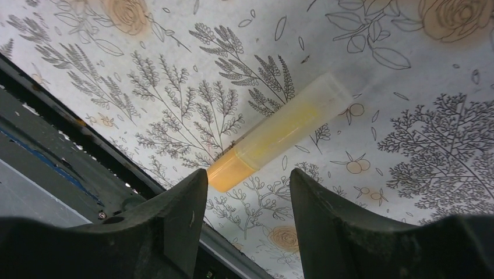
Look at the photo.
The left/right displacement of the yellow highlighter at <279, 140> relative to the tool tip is 2 cm to the right.
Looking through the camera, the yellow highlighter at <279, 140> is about 16 cm away.
